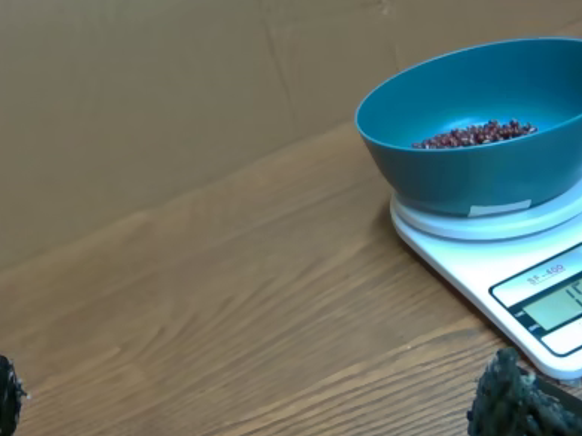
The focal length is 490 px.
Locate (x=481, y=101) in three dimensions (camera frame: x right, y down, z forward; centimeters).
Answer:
(15.6, -9.5, 40.7)

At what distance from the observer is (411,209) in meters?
0.351

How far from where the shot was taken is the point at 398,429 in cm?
26.0

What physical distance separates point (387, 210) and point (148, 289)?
0.230 m

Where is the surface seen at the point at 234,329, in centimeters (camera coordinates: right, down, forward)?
(-4.3, 8.4, 36.3)

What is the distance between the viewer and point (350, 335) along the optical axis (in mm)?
323

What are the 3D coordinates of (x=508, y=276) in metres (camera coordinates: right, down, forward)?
(0.129, 0.034, 0.297)

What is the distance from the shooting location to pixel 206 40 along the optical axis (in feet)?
1.796

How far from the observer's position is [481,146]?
0.894 ft

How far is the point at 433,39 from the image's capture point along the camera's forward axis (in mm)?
627

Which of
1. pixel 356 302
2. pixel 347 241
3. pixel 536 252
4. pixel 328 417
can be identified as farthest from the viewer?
pixel 347 241

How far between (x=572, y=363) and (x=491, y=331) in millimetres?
52

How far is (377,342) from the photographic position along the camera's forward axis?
0.312m

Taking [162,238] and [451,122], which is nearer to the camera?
[451,122]

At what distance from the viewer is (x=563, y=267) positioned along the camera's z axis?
0.290 m

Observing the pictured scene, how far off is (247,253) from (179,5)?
292 mm

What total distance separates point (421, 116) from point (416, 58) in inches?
10.03

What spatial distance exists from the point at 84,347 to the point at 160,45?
335 mm

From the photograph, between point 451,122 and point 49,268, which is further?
point 49,268

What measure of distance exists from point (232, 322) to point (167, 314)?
0.222 ft

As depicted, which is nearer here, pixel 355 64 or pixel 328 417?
pixel 328 417

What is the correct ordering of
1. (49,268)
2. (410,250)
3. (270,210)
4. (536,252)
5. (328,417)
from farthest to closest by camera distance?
(49,268)
(270,210)
(410,250)
(536,252)
(328,417)

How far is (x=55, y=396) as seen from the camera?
360 mm
